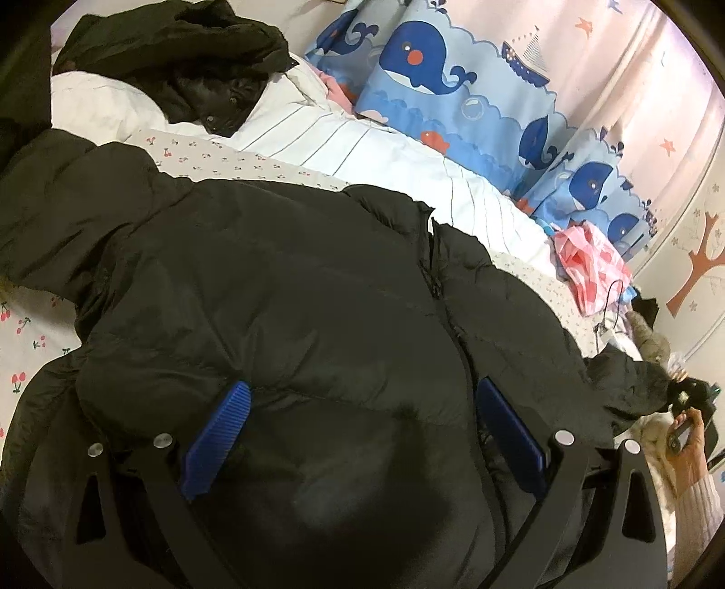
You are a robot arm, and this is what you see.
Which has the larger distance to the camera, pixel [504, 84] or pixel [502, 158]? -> pixel [502, 158]
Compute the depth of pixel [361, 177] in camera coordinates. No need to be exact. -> 471 mm
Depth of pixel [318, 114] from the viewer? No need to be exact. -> 536 mm
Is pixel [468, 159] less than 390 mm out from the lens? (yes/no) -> no
